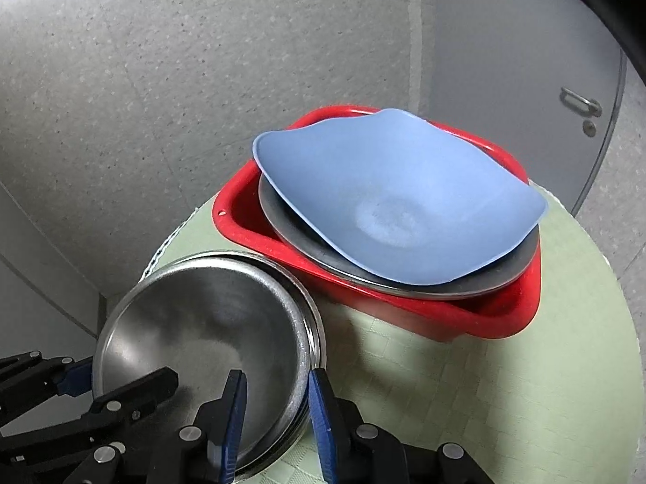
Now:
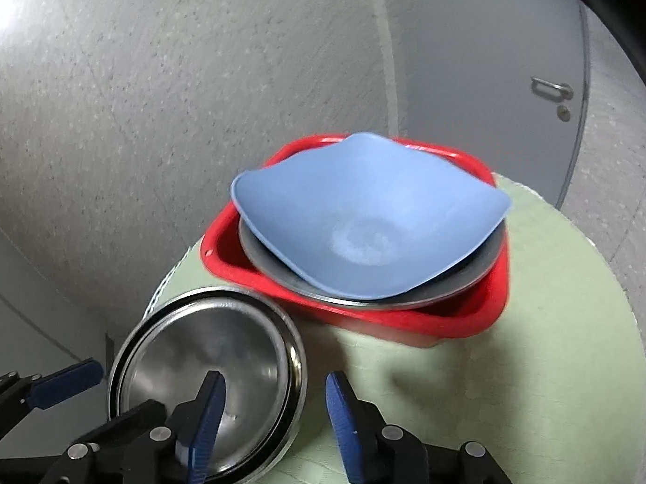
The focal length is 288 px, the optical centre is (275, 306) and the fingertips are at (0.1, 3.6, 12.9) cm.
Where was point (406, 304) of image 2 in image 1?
[437, 295]
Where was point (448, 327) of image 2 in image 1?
[480, 325]
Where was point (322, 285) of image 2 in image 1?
[352, 260]
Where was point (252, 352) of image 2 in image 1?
[266, 327]
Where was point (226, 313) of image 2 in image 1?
[240, 280]
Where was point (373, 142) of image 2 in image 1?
[407, 120]
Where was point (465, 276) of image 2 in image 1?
[498, 275]
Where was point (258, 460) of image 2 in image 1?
[272, 451]
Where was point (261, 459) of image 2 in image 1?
[275, 449]
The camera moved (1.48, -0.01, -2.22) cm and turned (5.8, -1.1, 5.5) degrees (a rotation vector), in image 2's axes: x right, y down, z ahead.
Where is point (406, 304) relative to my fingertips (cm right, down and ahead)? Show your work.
In image 1: (437, 295)
Lens distortion: too large to triangulate
Estimated depth ≈ 15.1 cm
Right of the camera ≈ 7.4 cm
Down from the camera ≈ -0.1 cm
Offset = (right, down, depth) - fingertips = (7.4, -0.1, 15.1) - (0.1, 3.6, 12.9) = (7.3, -3.7, 2.2) cm
Between the fingers? no
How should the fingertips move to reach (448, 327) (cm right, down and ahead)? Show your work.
In image 1: (480, 325)
Lens distortion: too large to triangulate
Estimated depth ≈ 15.4 cm
Right of the camera ≈ 10.7 cm
Down from the camera ≈ 1.3 cm
Offset = (right, down, depth) - fingertips = (10.7, 1.3, 15.4) - (0.1, 3.6, 12.9) = (10.6, -2.3, 2.5) cm
Between the fingers? no
